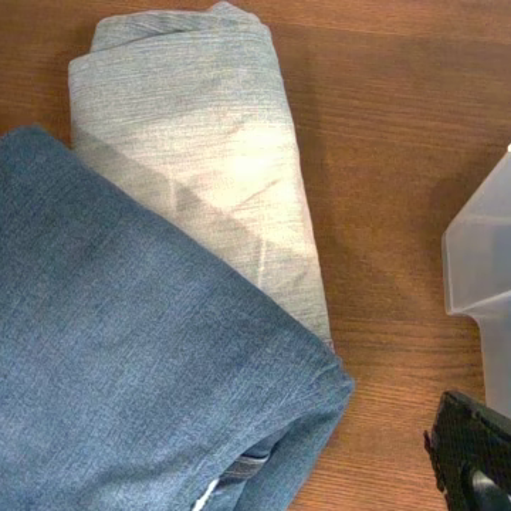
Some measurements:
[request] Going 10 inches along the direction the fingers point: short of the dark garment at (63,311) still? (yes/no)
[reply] No
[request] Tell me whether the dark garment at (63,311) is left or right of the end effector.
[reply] Left
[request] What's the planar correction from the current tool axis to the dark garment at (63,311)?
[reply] Left 3.0 inches, down 2.2 inches
